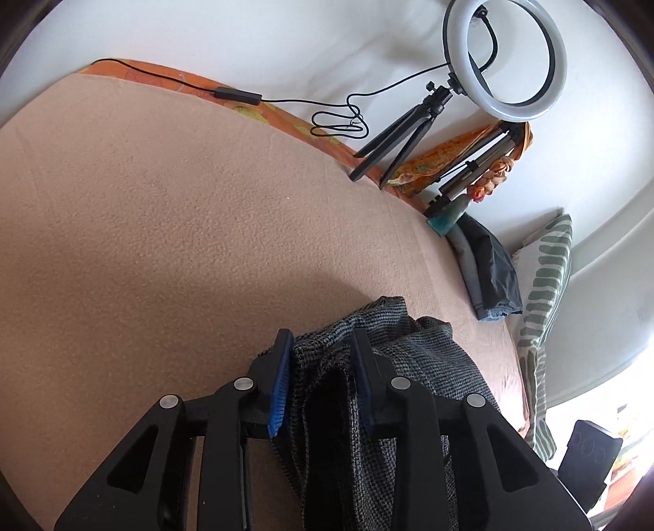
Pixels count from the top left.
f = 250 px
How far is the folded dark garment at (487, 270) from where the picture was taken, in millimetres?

435 mm.

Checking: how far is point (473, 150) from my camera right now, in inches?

15.6 in.

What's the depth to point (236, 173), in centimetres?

21.4 cm.

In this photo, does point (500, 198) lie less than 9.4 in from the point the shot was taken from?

No.

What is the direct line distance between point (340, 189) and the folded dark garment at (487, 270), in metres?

0.349 m.

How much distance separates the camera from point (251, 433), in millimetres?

69 mm.

